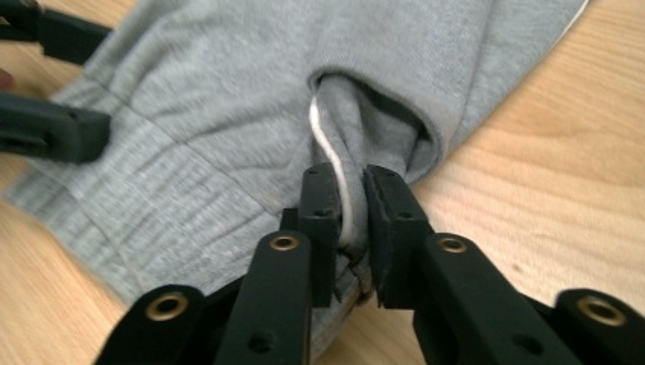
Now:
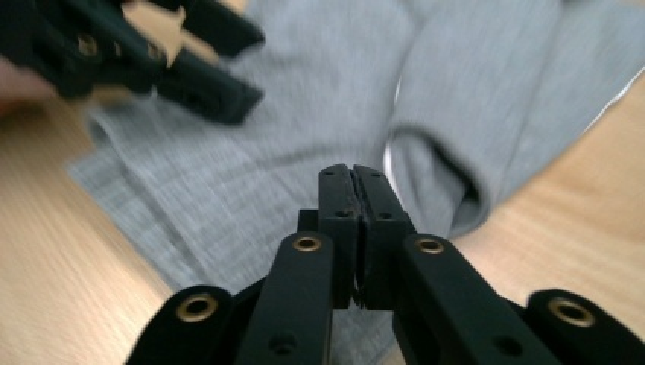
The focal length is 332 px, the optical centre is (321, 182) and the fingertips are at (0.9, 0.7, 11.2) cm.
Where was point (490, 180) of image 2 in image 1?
[443, 116]
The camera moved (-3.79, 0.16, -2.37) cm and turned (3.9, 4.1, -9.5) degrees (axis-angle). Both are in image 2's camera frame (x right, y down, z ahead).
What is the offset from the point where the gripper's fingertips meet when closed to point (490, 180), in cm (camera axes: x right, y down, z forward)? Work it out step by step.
In image 1: (443, 116)
Lens distortion: small
Without the rotation = (443, 116) rotated by (-3.9, -4.1, 9.5) degrees = (423, 159)
Shift in x = 423 - 490 = -67 px
Pixels from centre = 423 - 321 = 102 px
Depth = (focal length * move right - pixels from centre * move ahead) / shift = (332 * (-3.79) - 102 * (-2.37)) / (-67) = (-1258.28 - (-241.74)) / (-67) = -1016.54 / (-67) = 15.2 cm
Right of the camera = (x - centre x) * depth / focal length = (490 - 321) * 15.2 / 332 = 7.7 cm
Down from the camera = (y - centre y) * depth / focal length = (180 - 182) * 15.2 / 332 = -0.1 cm
Offset = (right, down, depth) - fingertips = (7.7, -0.1, 15.2) - (0.9, 0.7, 11.2) = (6.8, -0.8, 4.0) cm
If I closed now, would that point be between the fingertips? no
